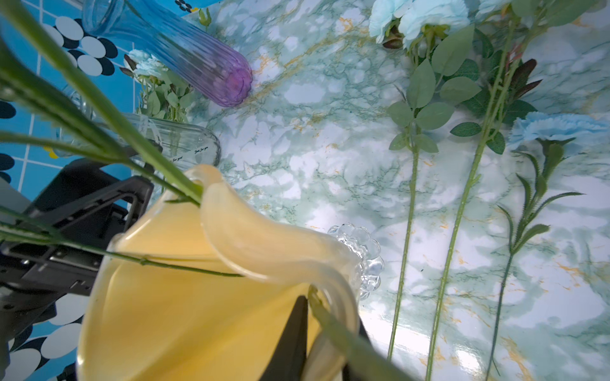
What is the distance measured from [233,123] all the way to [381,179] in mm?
325

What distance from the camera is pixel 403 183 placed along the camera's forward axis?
301 millimetres

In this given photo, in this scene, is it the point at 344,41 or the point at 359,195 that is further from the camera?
the point at 344,41

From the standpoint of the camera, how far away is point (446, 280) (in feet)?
0.86

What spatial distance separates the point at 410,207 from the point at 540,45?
237mm

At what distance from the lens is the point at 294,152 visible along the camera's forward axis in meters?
0.38

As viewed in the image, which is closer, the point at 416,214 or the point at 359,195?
the point at 416,214

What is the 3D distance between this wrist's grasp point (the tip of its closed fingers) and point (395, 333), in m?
0.25

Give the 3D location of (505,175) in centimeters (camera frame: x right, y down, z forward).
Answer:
(22.7, -1.2, 25.6)

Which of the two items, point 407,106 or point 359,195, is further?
point 359,195

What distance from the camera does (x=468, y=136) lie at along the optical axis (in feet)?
0.91

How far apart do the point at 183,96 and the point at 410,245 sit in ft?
1.87

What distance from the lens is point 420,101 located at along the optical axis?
271 mm

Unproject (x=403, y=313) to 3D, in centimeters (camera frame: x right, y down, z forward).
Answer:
(11.5, 15.9, 28.5)

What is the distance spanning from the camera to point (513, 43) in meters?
0.25

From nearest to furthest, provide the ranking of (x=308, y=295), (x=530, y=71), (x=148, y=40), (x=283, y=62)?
(x=308, y=295) < (x=530, y=71) < (x=148, y=40) < (x=283, y=62)

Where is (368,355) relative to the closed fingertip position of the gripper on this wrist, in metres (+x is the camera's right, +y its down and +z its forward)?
(0.015, -0.003, -0.031)

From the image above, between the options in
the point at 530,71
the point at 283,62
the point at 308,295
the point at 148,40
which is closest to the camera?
the point at 308,295

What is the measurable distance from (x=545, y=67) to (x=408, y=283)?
0.968 ft

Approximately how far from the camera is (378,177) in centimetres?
31.7

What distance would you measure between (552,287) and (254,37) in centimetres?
59.4

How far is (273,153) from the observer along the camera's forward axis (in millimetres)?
398

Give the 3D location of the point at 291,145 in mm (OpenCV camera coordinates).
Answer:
(-46, -69, 384)

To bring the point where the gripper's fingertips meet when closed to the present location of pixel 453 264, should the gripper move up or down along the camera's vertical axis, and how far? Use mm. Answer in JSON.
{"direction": "down", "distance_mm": 41}

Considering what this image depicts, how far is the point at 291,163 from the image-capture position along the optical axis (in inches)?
14.96

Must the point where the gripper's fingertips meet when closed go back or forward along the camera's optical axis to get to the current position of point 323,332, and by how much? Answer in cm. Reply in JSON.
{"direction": "back", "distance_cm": 2.3}
